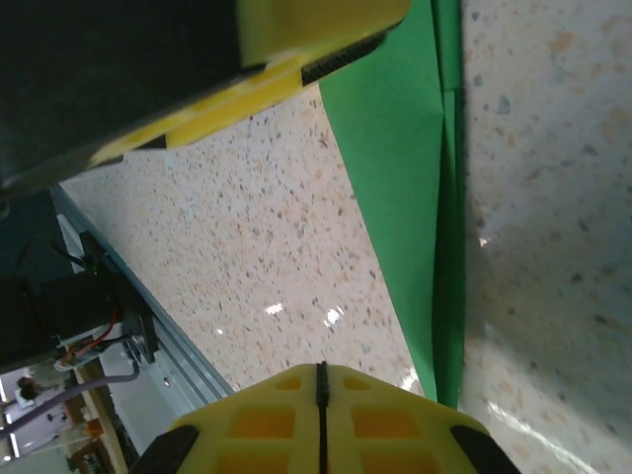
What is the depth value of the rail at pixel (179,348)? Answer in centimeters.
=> 31.9 cm
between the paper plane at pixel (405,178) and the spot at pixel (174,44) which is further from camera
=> the paper plane at pixel (405,178)
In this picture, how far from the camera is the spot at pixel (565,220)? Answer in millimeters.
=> 76 mm
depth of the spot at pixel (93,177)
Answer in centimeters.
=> 37.1 cm
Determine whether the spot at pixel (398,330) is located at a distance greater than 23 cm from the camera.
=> no
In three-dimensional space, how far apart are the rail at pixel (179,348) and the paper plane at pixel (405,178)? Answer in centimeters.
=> 27.9 cm
